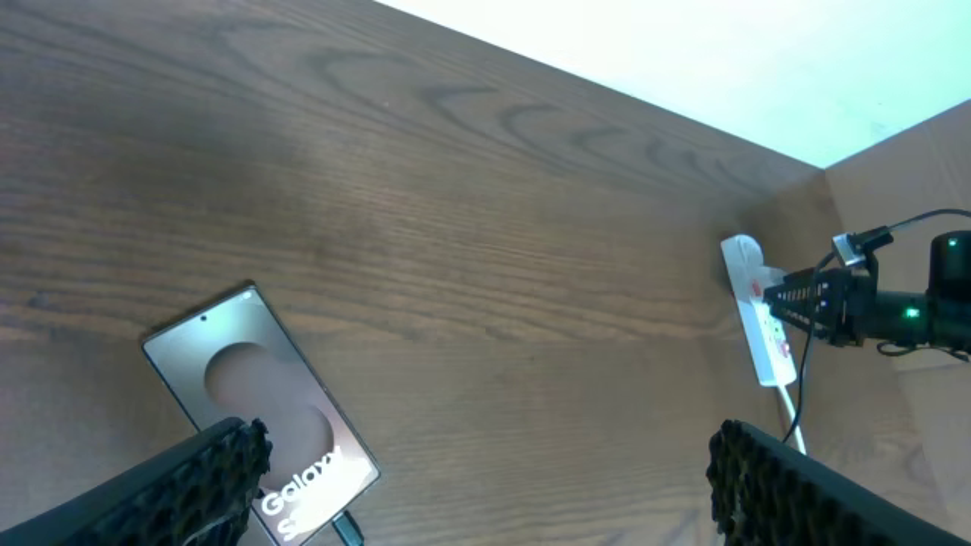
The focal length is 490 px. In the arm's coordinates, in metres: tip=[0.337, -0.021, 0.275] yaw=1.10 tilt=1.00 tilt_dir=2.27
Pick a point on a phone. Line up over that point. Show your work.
Phone: pixel (223, 355)
Going straight down, the gripper lands at: (260, 477)
Error right in the picture ≈ -0.036 m
Error up in the picture ≈ 0.073 m
Picture right, in the arm's axes = (cos(yaw), sin(yaw)) = (cos(1.10), sin(1.10)) = (0.454, 0.891)
Picture up, in the arm's axes = (-sin(yaw), cos(yaw)) = (-0.891, 0.454)
Move = error right × picture right + error up × picture up = -0.036 × (0.454, 0.891) + 0.073 × (-0.891, 0.454) = (-0.081, 0.001) m
Goal = tip + move = (0.337, -0.021) + (-0.081, 0.001) = (0.256, -0.020) m
Distance to move = √((-0.081)² + 0.001²) = 0.081 m
Lined up to begin with (within 0.02 m)? 0.081 ≥ 0.02, so no
